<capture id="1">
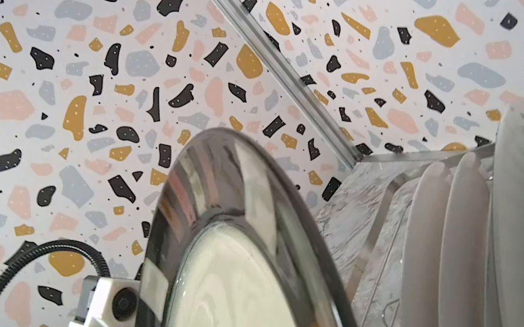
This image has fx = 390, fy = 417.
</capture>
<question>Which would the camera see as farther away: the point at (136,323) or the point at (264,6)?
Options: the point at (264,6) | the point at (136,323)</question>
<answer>the point at (264,6)</answer>
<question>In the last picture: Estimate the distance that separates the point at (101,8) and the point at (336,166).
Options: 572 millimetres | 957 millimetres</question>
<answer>572 millimetres</answer>
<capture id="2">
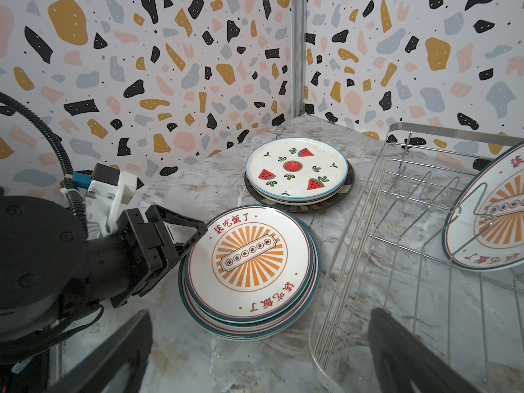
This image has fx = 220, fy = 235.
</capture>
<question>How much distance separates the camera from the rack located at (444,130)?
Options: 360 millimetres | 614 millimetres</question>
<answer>360 millimetres</answer>
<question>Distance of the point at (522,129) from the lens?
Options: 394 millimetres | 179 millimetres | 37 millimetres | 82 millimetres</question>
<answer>394 millimetres</answer>
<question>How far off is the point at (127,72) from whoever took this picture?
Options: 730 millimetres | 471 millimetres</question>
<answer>471 millimetres</answer>
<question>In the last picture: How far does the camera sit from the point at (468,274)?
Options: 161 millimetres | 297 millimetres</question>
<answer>297 millimetres</answer>
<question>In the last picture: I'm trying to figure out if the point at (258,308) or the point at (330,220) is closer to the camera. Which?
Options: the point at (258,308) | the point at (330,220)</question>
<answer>the point at (258,308)</answer>
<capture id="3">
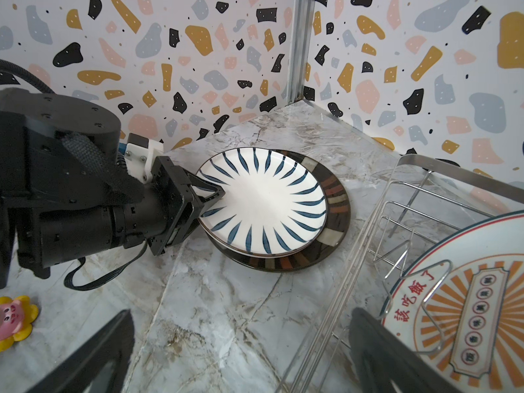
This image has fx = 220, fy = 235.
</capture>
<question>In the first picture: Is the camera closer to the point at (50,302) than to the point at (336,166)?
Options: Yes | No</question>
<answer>Yes</answer>
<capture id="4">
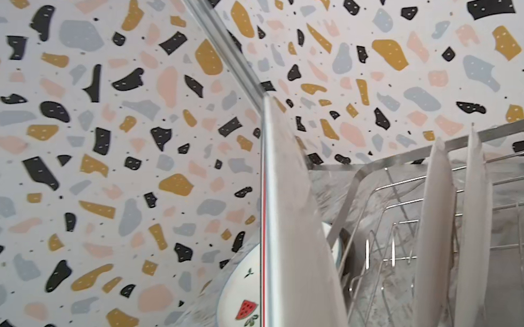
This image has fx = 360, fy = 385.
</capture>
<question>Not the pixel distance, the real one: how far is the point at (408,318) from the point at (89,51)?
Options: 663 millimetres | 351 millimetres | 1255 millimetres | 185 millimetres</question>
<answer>663 millimetres</answer>
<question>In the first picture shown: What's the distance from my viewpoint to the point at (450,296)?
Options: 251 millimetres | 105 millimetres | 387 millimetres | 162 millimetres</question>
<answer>251 millimetres</answer>
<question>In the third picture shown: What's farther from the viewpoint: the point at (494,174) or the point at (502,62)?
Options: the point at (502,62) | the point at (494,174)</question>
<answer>the point at (494,174)</answer>
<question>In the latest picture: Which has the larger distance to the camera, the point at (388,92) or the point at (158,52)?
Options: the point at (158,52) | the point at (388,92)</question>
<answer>the point at (158,52)</answer>
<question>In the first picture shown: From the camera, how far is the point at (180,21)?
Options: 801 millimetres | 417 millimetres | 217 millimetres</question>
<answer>801 millimetres</answer>
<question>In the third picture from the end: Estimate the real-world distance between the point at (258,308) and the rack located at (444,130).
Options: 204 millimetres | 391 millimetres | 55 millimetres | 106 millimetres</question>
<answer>391 millimetres</answer>
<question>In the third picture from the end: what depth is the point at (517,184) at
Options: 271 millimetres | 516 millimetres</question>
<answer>271 millimetres</answer>
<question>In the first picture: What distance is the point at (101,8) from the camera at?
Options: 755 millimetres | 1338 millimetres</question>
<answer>755 millimetres</answer>
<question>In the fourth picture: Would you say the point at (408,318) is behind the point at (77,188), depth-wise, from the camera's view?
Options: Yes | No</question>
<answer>No</answer>
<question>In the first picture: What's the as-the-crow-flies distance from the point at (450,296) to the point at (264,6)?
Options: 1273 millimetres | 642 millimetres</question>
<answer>642 millimetres</answer>
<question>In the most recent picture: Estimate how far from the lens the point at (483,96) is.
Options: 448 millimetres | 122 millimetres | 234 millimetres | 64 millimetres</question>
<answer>448 millimetres</answer>
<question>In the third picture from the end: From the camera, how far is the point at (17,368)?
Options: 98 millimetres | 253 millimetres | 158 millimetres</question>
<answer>253 millimetres</answer>
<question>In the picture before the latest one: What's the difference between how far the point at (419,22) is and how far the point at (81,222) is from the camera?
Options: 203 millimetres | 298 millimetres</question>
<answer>203 millimetres</answer>
